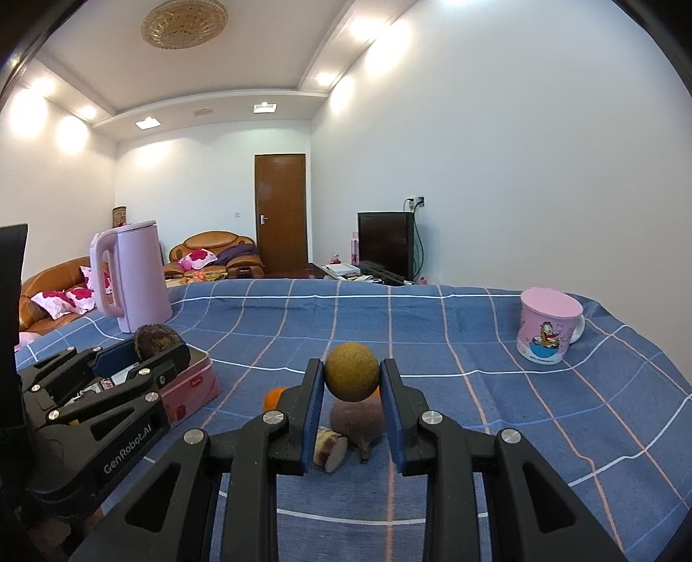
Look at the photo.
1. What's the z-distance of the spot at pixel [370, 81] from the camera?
about 1.92 m
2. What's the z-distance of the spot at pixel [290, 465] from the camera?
about 0.06 m
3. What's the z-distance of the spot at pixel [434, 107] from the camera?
about 1.30 m
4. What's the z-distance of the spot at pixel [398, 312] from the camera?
about 0.42 m
